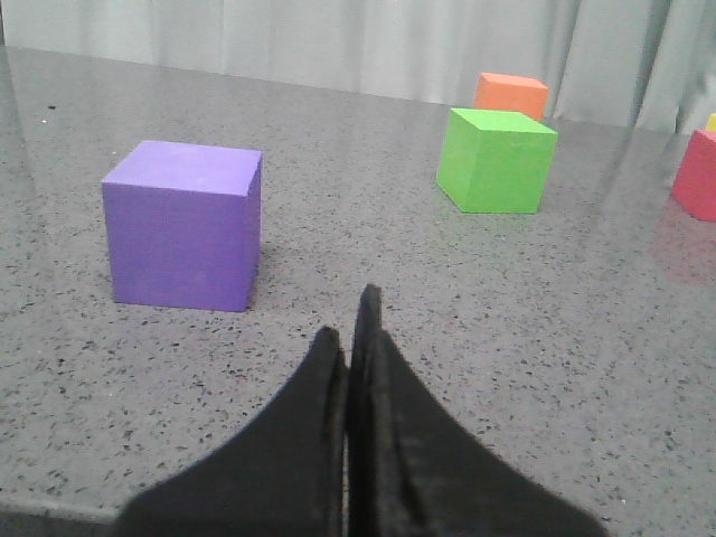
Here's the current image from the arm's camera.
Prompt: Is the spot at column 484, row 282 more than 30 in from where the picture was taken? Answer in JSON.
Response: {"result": false}

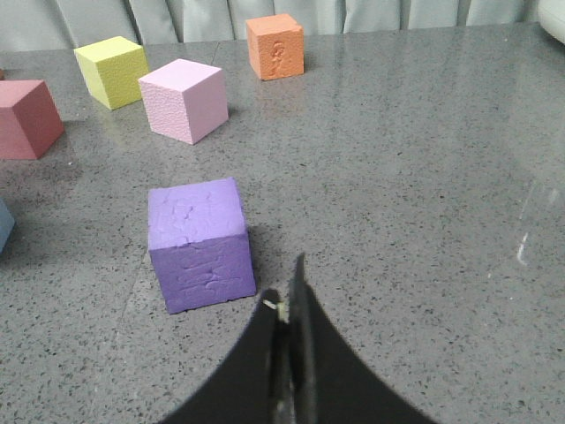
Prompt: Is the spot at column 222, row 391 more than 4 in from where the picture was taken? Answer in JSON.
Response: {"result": false}

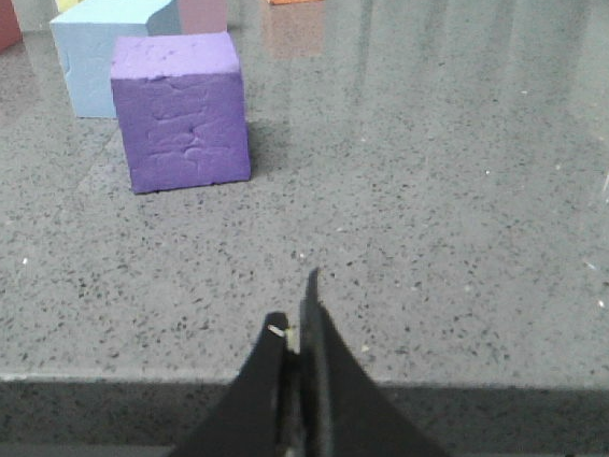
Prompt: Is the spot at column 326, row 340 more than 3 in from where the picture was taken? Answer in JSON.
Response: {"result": true}

